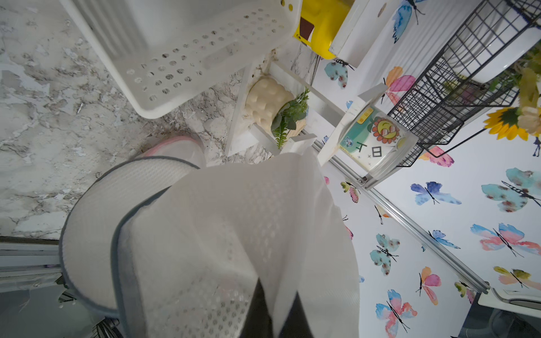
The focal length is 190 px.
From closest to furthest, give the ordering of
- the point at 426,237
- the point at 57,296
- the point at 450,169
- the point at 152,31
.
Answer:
the point at 152,31 → the point at 57,296 → the point at 450,169 → the point at 426,237

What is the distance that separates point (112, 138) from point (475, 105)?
649 millimetres

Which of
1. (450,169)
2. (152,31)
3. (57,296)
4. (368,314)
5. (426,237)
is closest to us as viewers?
(152,31)

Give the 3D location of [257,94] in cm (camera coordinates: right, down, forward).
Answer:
(-3.3, -15.5, 40.5)

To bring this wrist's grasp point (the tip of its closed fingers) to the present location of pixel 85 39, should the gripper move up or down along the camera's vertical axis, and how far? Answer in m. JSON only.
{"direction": "up", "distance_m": 0.176}

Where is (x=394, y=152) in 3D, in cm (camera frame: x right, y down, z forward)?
(17.3, -2.7, 27.1)

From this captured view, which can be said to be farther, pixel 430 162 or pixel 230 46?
pixel 430 162

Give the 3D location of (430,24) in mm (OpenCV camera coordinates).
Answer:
(328, -290, 394)

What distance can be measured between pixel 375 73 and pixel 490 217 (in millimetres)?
510

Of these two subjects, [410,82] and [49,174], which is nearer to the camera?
[49,174]

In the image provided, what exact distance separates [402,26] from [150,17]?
19.71 inches

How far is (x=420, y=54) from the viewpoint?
0.439 m

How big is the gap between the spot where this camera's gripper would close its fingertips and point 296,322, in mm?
39

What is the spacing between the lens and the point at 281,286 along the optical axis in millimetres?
68

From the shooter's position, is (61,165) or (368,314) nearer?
(61,165)

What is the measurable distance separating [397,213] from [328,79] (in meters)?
0.585

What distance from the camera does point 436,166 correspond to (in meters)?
0.566

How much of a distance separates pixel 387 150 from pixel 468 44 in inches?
6.25

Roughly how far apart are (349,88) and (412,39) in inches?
8.00

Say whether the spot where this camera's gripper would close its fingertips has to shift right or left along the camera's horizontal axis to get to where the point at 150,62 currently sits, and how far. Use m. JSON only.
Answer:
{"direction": "left", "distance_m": 0.148}

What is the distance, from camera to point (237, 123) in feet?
1.507

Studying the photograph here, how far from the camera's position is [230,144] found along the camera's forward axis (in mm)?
501

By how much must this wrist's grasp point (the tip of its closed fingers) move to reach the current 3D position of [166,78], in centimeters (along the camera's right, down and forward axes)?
(-12.5, -15.4, 12.8)

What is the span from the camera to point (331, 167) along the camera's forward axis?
89.2cm

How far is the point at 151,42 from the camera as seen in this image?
0.233 m

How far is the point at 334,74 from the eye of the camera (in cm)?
62.6

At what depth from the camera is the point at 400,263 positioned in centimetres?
75.2
